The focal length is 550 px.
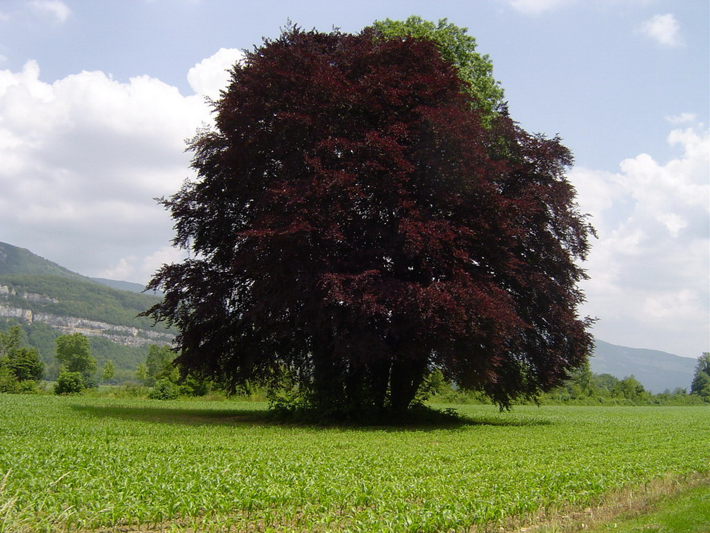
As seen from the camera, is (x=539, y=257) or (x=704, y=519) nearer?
(x=704, y=519)

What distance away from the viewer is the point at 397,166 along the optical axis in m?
17.6

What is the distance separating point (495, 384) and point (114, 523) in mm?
16924

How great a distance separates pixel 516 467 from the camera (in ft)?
35.2

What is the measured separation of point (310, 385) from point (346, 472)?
11.7 metres

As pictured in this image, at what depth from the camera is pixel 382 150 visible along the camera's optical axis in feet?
56.9

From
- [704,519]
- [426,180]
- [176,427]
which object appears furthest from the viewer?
[426,180]

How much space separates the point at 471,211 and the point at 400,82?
5076 millimetres

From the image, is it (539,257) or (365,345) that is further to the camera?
(539,257)

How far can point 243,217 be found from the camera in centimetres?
2141

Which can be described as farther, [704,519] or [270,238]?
[270,238]

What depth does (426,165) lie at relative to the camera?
1881 cm

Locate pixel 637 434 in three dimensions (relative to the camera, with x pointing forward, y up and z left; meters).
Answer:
(18.98, -5.80, -9.71)

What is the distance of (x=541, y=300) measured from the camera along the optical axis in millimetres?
21734

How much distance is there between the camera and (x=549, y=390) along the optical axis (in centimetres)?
2273

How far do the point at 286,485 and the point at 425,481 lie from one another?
7.69ft

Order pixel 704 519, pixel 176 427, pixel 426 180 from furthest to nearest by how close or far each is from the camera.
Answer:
pixel 426 180 > pixel 176 427 > pixel 704 519

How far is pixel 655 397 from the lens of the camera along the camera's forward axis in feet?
259

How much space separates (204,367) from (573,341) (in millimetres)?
14475

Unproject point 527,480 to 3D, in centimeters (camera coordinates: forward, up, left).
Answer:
(922, -357, -288)

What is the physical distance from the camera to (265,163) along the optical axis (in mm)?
20031

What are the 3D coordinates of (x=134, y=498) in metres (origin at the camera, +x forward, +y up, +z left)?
(7.01, -2.94, 2.80)

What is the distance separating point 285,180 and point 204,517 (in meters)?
13.1
